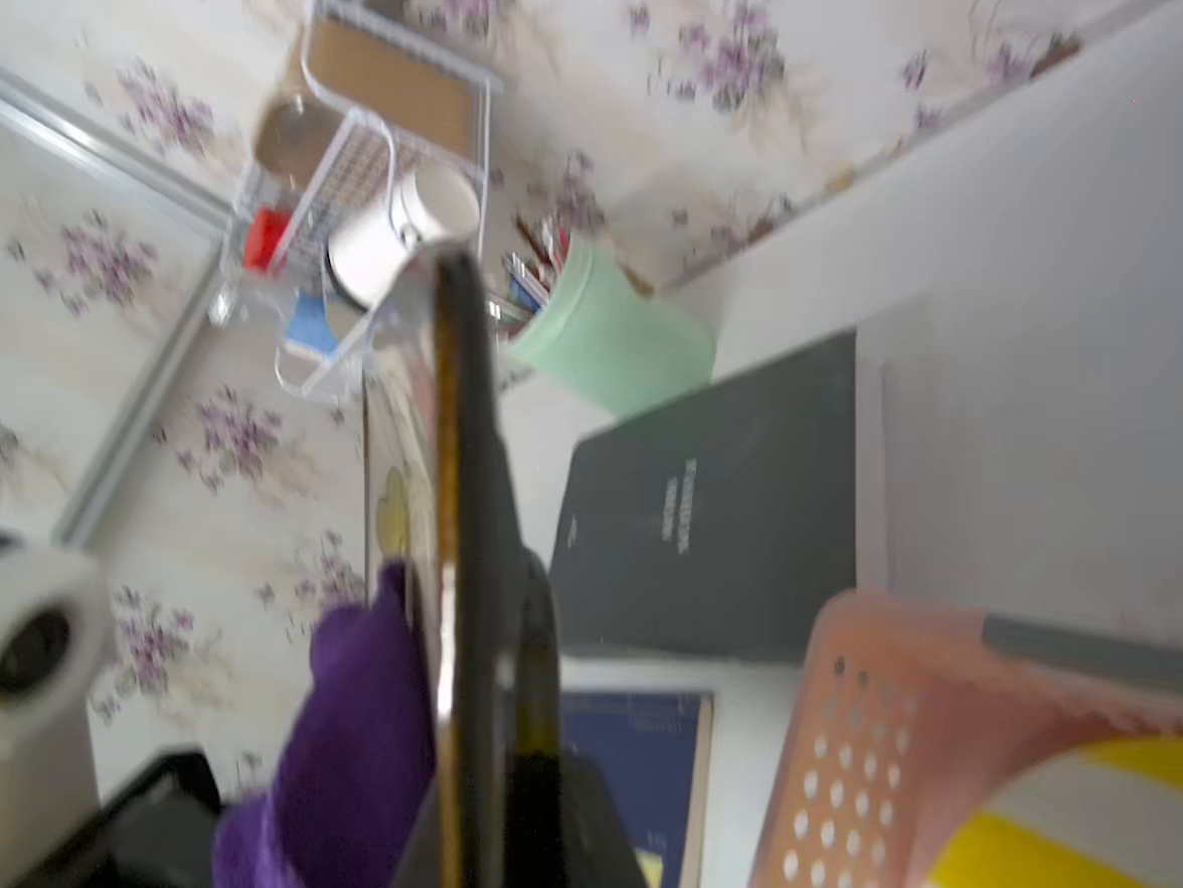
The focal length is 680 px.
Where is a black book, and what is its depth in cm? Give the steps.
Position in the image: (703, 554)
Edge pixels: (712, 385), (721, 656)
Size in pixels = √((721 − 712)² + (656 − 385)²) = 271 px
Actual size ≈ 17.5 cm
Depth = focal length × actual size ÷ size in pixels = 680 × 17.5 ÷ 271 = 43.9 cm
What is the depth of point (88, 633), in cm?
15.5
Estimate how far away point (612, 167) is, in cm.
63.9
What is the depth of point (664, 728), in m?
0.44
